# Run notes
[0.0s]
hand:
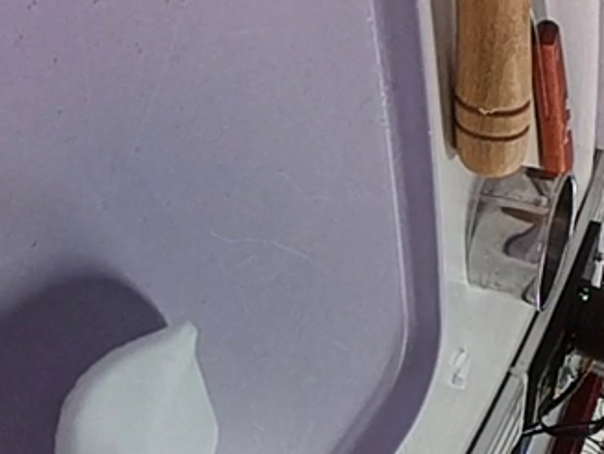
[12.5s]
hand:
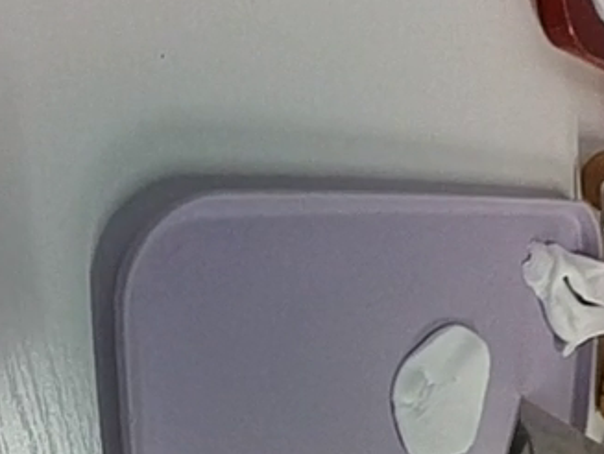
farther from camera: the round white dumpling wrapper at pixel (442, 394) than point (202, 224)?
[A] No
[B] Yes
[B]
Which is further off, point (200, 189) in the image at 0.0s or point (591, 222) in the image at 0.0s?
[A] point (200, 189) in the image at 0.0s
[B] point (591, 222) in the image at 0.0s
[B]
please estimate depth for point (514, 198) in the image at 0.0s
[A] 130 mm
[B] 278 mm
[B]
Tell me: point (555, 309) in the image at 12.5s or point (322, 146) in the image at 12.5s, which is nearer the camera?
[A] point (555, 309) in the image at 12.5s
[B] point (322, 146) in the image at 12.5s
[B]
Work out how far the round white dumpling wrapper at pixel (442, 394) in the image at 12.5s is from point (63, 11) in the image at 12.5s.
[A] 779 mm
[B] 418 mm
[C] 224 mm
[C]
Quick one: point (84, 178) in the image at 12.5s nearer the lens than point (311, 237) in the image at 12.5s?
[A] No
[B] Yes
[B]
